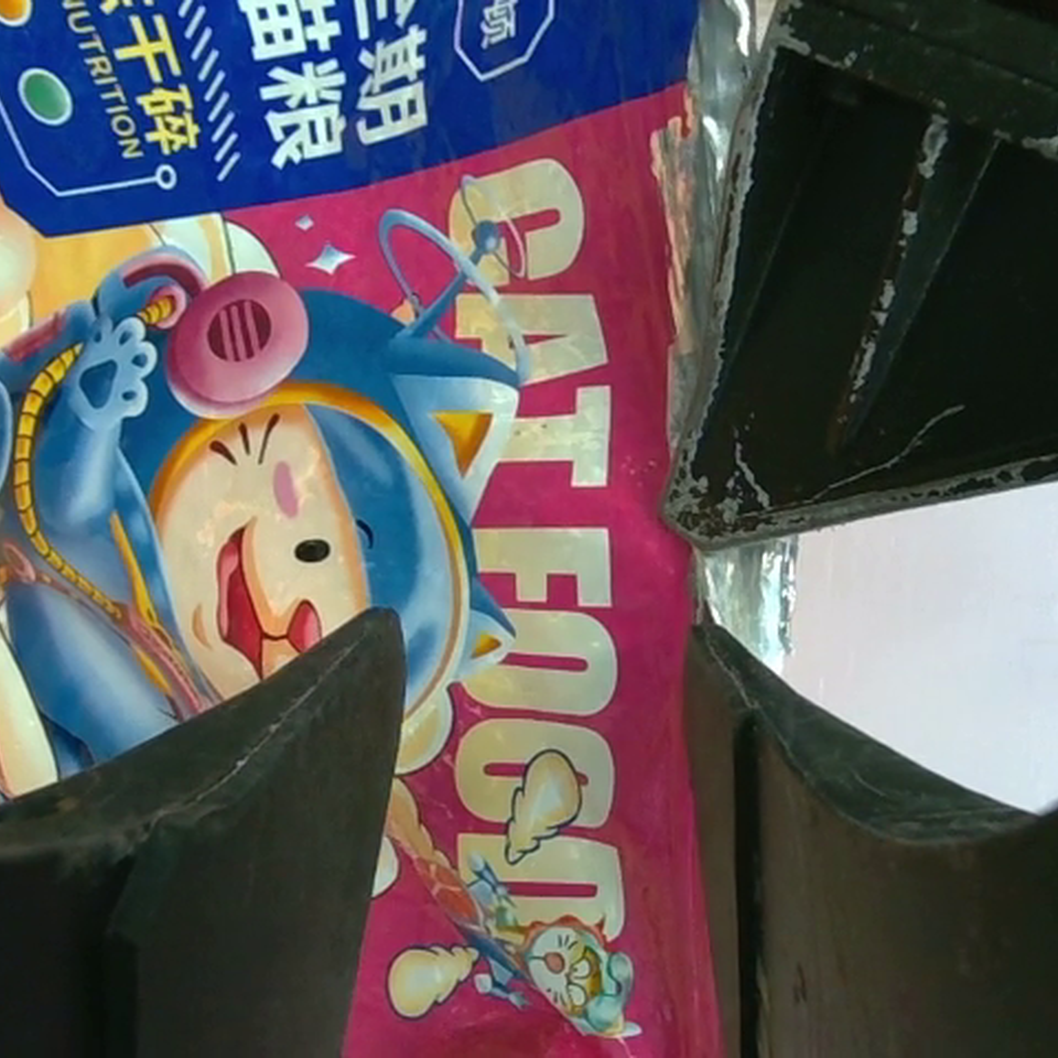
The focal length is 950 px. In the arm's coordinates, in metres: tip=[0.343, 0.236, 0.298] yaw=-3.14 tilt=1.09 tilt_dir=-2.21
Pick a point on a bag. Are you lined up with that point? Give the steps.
Bag: pixel (272, 265)
Going straight down, the gripper lands at: (319, 597)
Gap right in the picture ≈ 0.002 m
Gap up in the picture ≈ 0.068 m
Picture right, in the arm's axes = (cos(yaw), sin(yaw)) = (cos(-3.14), sin(-3.14)) = (-1.000, -0.002)
Picture up, in the arm's axes = (-sin(yaw), cos(yaw)) = (0.002, -1.000)
Move = gap right × picture right + gap up × picture up = 0.002 × (-1.000, -0.002) + 0.068 × (0.002, -1.000) = (-0.002, -0.068) m
Target = tip + move = (0.343, 0.236) + (-0.002, -0.068) = (0.341, 0.168) m
Distance to move = √((-0.002)² + (-0.068)²) = 0.068 m
Lined up (within 0.02 m)? 0.068 ≥ 0.02, so no
